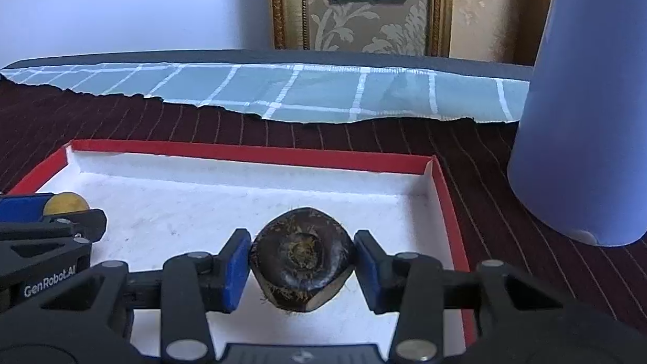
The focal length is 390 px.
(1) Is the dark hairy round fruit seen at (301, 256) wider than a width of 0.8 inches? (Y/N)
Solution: Y
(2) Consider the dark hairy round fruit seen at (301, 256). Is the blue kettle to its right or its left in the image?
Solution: right
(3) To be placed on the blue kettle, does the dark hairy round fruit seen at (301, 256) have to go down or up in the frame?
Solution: up
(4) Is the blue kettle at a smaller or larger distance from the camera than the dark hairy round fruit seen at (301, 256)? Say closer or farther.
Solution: farther
